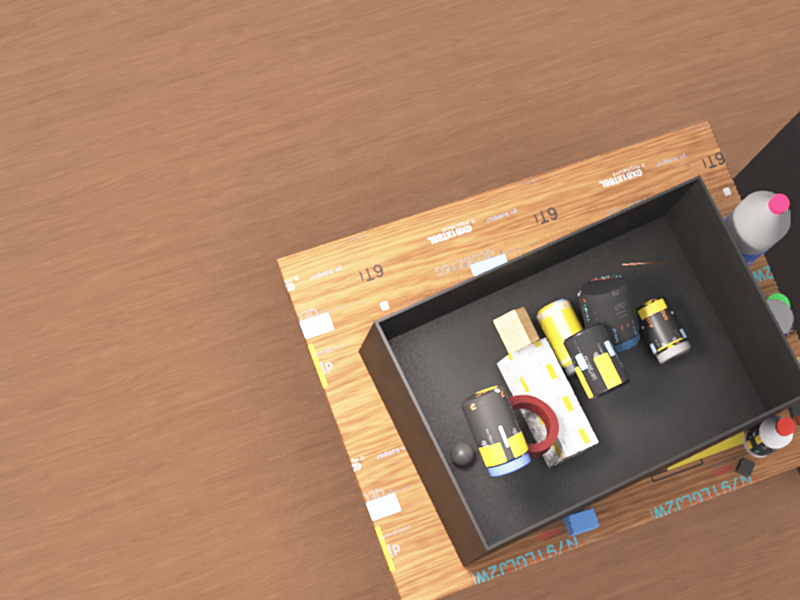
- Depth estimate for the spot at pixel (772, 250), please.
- roughly 4.18 metres
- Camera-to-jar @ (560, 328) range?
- roughly 3.38 metres
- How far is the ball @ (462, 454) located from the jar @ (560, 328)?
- roughly 0.27 metres
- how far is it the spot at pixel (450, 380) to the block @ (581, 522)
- roughly 0.32 metres
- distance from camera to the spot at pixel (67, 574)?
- roughly 4.16 metres
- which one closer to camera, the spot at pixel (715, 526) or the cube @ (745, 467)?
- the cube @ (745, 467)
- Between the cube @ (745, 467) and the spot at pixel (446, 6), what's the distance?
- roughly 1.59 metres
